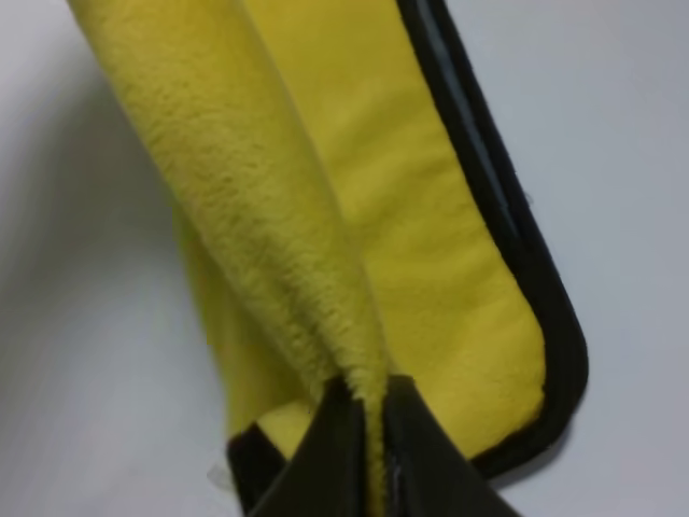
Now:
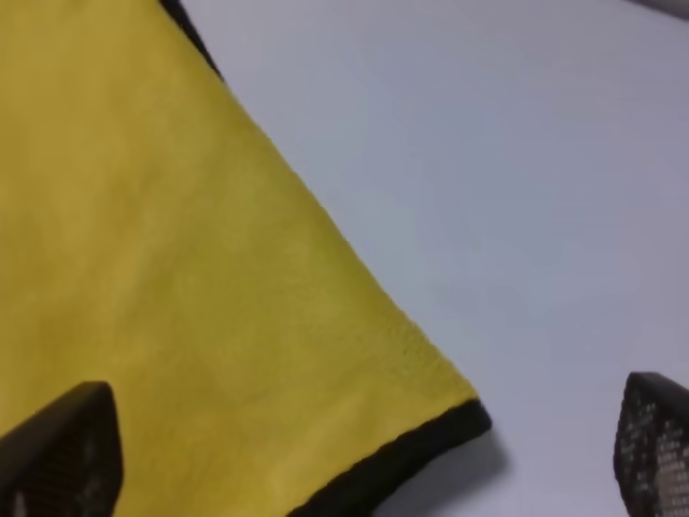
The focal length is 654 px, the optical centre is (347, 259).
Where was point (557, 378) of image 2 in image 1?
out of view
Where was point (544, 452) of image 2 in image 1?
[673, 446]
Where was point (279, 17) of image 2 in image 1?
out of view
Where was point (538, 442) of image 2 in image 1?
[671, 435]
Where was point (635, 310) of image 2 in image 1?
out of view
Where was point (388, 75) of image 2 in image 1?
[630, 73]
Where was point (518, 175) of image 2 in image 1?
out of view
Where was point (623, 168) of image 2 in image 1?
out of view
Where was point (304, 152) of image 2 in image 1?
[534, 116]
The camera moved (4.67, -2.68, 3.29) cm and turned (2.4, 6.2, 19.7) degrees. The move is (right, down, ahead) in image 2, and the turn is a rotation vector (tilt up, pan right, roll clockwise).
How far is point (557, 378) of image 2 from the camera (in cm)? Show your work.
Same point in image 1: out of view, so can't triangulate
Estimated depth ≈ 24.1 cm
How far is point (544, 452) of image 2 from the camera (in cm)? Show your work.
Same point in image 1: (673, 446)
Lens distortion: small
Without the rotation = (673, 446) rotated by (-2.4, -6.2, -19.7) degrees = (638, 360)
Disparity in x = 638 - 544 = 94 px
Pixels from centre = 638 - 347 = 291 px
Depth = (focal length · move right - pixels from centre · move ahead) / disparity = (654 · 4.67 - 291 · 3.29) / 94 = (3054.18 - 957.39) / 94 = 2096.79 / 94 = 22.3 cm
